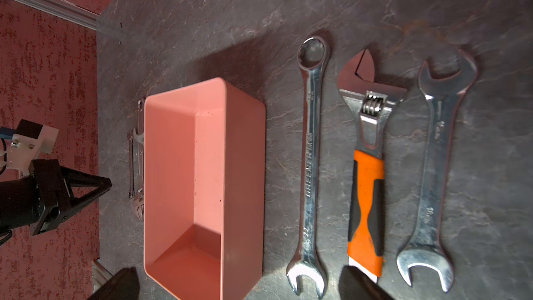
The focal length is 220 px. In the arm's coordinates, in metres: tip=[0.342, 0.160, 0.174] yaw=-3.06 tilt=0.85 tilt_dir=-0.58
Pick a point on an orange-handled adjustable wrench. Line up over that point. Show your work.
Orange-handled adjustable wrench: at (365, 182)
Going straight down, the gripper lands at: (347, 214)
Gap right in the image ≈ 0.019 m
Gap up in the image ≈ 0.033 m
Image right, in the arm's axes = (cos(yaw), sin(yaw)) = (cos(-3.06), sin(-3.06)) = (-0.997, -0.082)
Image up, in the arm's axes = (-sin(yaw), cos(yaw)) = (0.082, -0.997)
Move = gap right · image right + gap up · image up = 0.019 · (-0.997, -0.082) + 0.033 · (0.082, -0.997) = (-0.016, -0.034) m
Target = tip + move = (0.342, 0.160) + (-0.016, -0.034) = (0.326, 0.126) m
Length of the move = √((-0.016)² + (-0.034)²) = 0.038 m
Lined up already (within 0.02 m)? 0.038 ≥ 0.02, so no
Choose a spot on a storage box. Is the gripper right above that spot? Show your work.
Storage box: at (173, 168)
Going straight down, the gripper lands at: (347, 214)
Gap right in the image ≈ -0.230 m
Gap up in the image ≈ 0.038 m
Image right, in the arm's axes = (cos(yaw), sin(yaw)) = (cos(-3.06), sin(-3.06)) = (-0.997, -0.082)
Image up, in the arm's axes = (-sin(yaw), cos(yaw)) = (0.082, -0.997)
Move = gap right · image right + gap up · image up = -0.230 · (-0.997, -0.082) + 0.038 · (0.082, -0.997) = (0.232, -0.019) m
Target = tip + move = (0.342, 0.160) + (0.232, -0.019) = (0.574, 0.141) m
Length of the move = √(0.232² + (-0.019)²) = 0.233 m
Lined up (within 0.02 m)? 0.233 ≥ 0.02, so no
